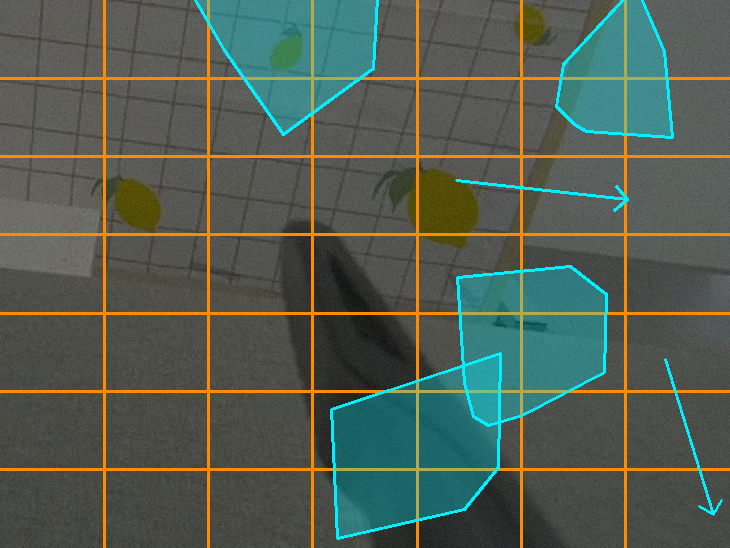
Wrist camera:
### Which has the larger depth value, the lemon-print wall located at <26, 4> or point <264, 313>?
The lemon-print wall located at <26, 4>.

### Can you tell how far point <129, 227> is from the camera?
Approximately 897 millimetres.

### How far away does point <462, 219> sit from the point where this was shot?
Approximately 973 millimetres.

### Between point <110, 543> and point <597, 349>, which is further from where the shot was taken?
Point <597, 349>.

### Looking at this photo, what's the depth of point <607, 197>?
Approximately 1224 millimetres.

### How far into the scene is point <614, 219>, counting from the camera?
Approximately 1244 millimetres.

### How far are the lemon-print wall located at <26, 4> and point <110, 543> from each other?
Approximately 643 millimetres.

